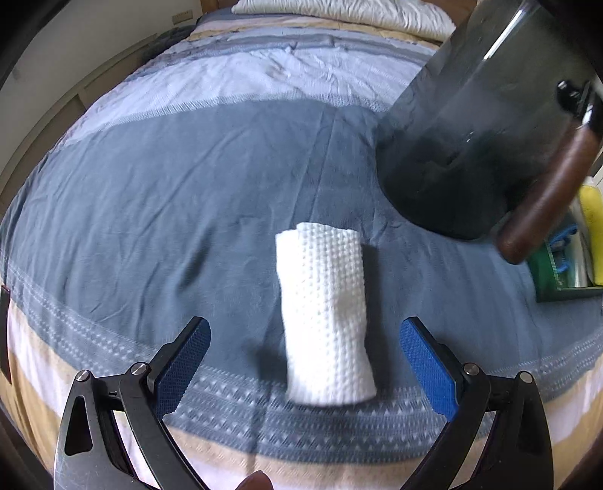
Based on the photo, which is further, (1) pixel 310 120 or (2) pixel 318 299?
(1) pixel 310 120

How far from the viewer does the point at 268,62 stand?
0.319 metres

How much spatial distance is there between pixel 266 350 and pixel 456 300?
129 millimetres

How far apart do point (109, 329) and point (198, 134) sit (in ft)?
0.672

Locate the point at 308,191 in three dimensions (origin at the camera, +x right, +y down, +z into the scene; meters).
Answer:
(0.004, -0.048, 0.170)

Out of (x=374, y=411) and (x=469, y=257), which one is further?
(x=469, y=257)

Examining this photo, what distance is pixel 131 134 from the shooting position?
0.224 meters

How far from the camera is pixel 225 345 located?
0.121 meters

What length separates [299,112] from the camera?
0.724 ft

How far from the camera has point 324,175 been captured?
0.177 m

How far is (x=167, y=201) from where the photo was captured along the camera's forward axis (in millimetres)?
167

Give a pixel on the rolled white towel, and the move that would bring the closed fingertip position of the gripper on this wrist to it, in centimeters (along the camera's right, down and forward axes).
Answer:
(323,316), offset (1.0, -0.5, -2.1)

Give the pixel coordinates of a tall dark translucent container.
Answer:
(486, 124)

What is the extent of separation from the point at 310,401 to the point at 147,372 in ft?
0.246

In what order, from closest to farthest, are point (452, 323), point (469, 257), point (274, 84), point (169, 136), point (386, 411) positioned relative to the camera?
point (386, 411)
point (452, 323)
point (469, 257)
point (169, 136)
point (274, 84)

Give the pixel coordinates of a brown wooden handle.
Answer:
[546, 196]

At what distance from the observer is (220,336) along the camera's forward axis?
0.123 metres

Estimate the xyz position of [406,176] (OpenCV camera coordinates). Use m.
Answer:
(0.077, -0.058, 0.153)

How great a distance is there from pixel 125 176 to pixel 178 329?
0.593 ft

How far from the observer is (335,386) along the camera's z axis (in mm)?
98
